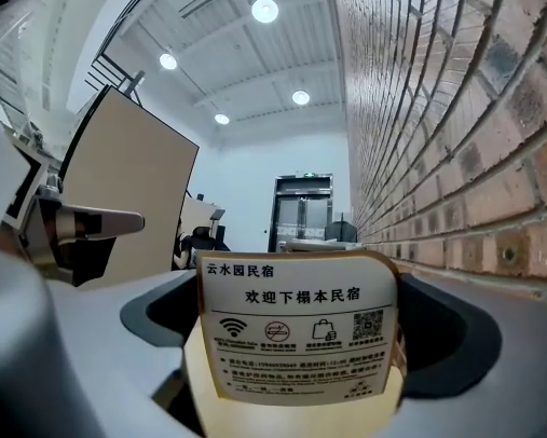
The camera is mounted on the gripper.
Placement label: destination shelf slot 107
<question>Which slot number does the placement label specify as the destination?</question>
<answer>The placement label specifies shelf slot 107.</answer>
<question>Range to the surface at (x=420, y=125)? Answer in a sentence.</question>
<answer>The surface at (x=420, y=125) sits 22.7 cm from the camera.</answer>
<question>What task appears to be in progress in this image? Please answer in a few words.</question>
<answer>Handling a printed sign</answer>
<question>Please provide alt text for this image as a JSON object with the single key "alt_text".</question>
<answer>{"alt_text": "A wide-angle view of a curved card printed with Chinese text, in a room with a brick wall on the right and a dark-framed door in the background."}</answer>
<question>Answer this for the image: the surface at (x=181, y=84) closer to the camera than the card stand seen at (x=299, y=339)? True or false?</question>
<answer>False</answer>
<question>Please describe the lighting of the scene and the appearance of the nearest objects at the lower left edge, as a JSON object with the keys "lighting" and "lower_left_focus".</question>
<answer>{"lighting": "bright indoor lighting from round ceiling lamps", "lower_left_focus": "blurred"}</answer>
<question>Tell me the distance from the camera to the surface at (x=214, y=115). Answer in a sentence.</question>
<answer>Measured from the camera, the surface at (x=214, y=115) is 536.9 cm away.</answer>
